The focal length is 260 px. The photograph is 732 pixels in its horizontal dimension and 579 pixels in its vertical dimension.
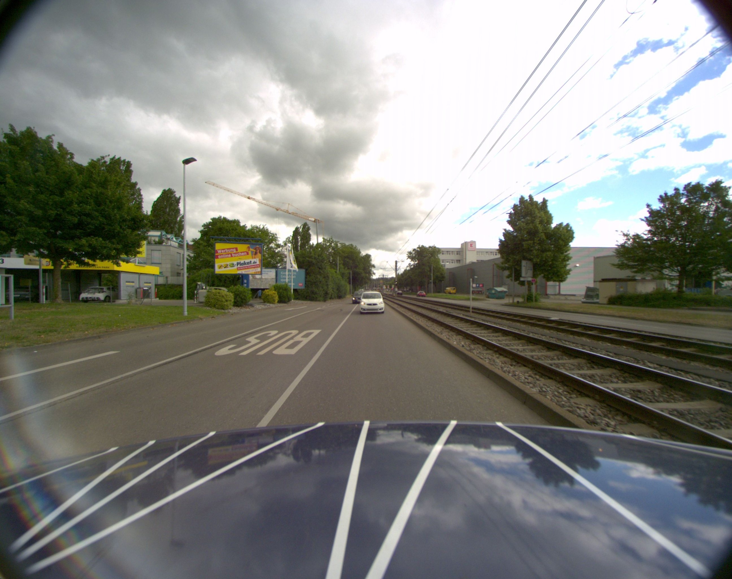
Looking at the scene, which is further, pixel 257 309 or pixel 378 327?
pixel 257 309

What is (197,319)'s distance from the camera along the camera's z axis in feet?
43.8

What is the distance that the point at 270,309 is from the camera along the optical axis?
2173 centimetres

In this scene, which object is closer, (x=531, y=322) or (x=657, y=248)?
(x=531, y=322)

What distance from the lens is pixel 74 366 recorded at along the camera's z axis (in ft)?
19.4

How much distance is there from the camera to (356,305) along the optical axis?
2787 cm

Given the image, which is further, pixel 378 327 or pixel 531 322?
pixel 531 322

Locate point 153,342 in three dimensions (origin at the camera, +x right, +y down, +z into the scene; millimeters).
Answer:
(-7070, 1657, 8507)

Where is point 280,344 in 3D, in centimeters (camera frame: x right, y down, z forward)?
(-282, 168, 830)

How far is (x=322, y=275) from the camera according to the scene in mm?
36410

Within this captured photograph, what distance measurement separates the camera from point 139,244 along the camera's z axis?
46.6 ft

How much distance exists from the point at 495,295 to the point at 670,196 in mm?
27789

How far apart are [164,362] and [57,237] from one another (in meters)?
12.8

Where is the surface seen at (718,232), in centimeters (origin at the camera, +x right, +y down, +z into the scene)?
(2244, -381, 1645)

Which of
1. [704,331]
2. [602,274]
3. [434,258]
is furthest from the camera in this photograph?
[434,258]

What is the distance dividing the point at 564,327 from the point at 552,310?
13404mm

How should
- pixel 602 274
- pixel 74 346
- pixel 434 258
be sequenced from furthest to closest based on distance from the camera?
1. pixel 434 258
2. pixel 602 274
3. pixel 74 346

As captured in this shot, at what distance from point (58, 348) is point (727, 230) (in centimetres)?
3313

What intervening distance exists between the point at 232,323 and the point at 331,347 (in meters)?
8.08

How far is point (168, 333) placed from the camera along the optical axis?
10.1 metres

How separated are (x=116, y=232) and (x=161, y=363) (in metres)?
10.9

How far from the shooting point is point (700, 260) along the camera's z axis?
54.7 ft

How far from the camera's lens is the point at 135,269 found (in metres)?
24.0
